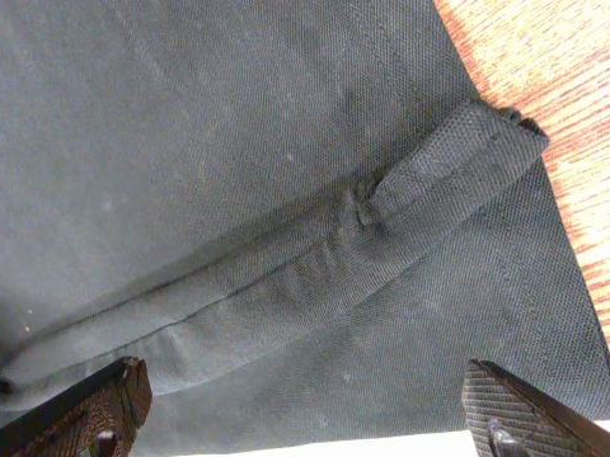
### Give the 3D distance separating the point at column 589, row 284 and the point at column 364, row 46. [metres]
0.101

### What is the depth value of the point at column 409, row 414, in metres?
0.169

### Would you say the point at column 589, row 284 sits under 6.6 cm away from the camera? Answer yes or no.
no

